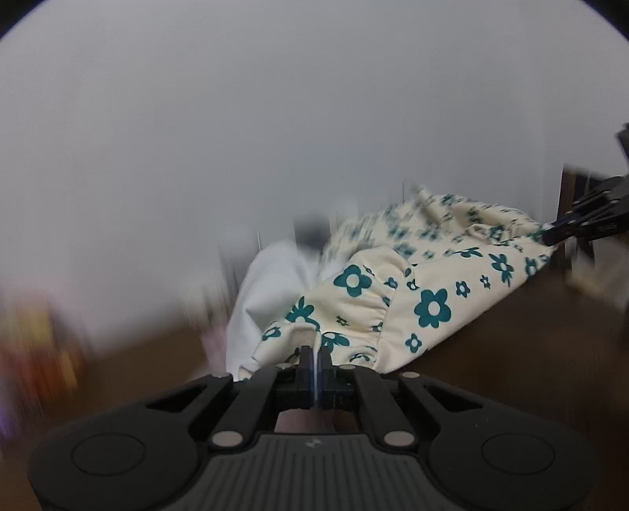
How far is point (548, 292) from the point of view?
1.403ft

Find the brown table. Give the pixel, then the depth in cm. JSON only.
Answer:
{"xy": [511, 354], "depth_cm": 33.6}

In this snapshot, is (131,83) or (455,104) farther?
(455,104)

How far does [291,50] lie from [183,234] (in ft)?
1.424

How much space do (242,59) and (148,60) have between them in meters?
0.182

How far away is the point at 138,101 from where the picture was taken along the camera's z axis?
378mm

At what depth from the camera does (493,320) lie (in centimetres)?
40.5

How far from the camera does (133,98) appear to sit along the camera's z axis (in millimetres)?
371

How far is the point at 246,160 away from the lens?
51.7 cm

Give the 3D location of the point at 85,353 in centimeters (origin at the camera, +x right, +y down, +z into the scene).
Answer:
(-51.9, 16.0, 49.9)

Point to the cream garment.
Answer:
(433, 291)

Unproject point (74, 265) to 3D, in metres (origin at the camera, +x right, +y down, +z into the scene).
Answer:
(-0.478, -0.037, 0.438)

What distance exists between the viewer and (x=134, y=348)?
49.9cm

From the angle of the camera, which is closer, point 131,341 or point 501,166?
point 131,341

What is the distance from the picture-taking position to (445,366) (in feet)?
1.153

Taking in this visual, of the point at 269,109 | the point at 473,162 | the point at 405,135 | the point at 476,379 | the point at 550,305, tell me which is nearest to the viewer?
the point at 476,379

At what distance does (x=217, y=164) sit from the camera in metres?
0.497

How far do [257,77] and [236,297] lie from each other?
1.449ft

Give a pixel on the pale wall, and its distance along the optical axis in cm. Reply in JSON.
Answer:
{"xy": [275, 118], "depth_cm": 50.2}

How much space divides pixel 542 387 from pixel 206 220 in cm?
62.5
